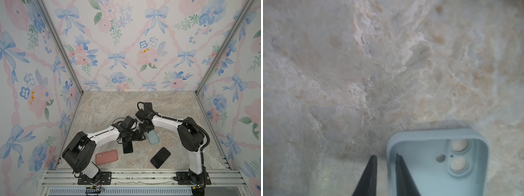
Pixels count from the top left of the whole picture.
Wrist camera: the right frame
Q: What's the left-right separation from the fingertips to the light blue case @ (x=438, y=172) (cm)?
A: Right by 4.5 cm
